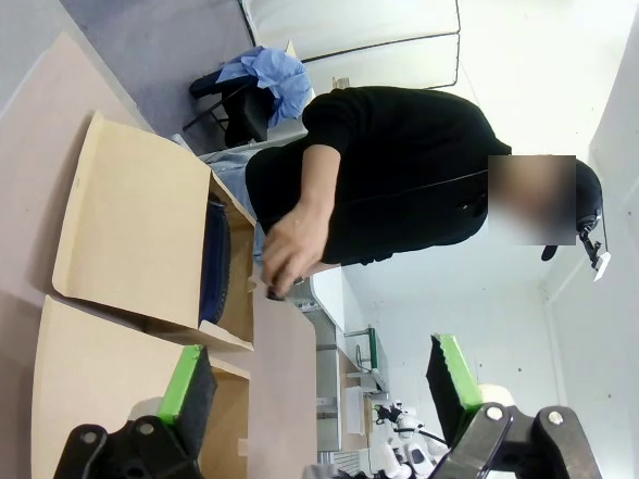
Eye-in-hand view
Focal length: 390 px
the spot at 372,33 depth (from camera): 2865 mm
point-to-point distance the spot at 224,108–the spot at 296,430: 1789 mm
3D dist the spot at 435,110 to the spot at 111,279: 681 mm
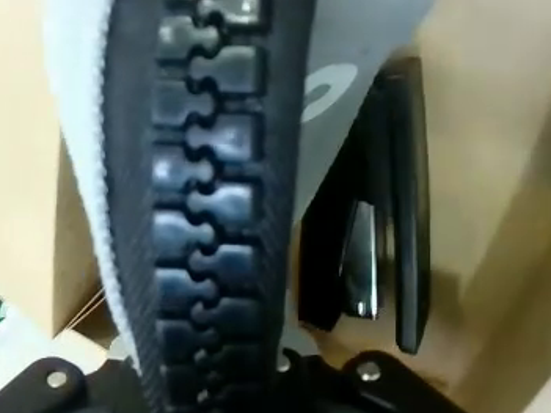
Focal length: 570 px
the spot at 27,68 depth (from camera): 181 mm
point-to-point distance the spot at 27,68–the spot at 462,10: 164 mm
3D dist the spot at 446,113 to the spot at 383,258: 64 mm
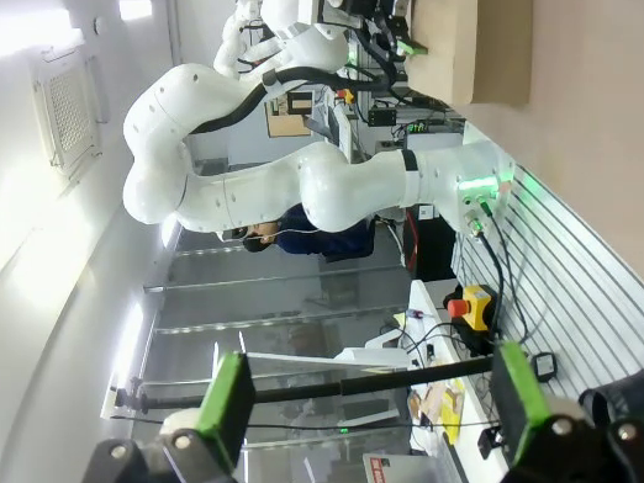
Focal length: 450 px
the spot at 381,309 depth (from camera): 3993 mm
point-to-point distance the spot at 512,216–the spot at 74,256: 2627 mm
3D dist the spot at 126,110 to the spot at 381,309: 2888 mm
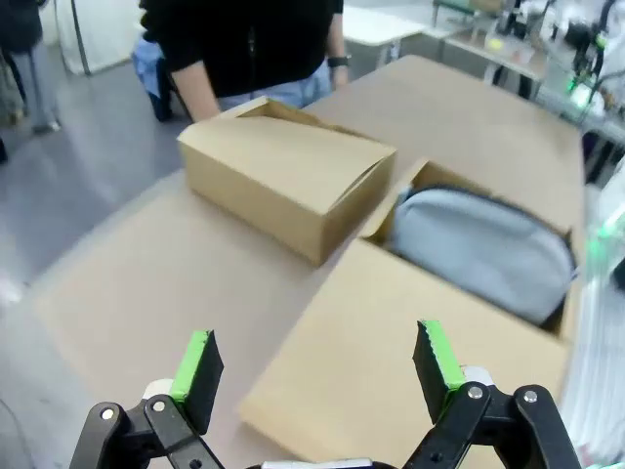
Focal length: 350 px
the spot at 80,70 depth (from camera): 2447 mm
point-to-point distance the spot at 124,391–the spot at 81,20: 3137 mm
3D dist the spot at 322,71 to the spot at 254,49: 245 mm
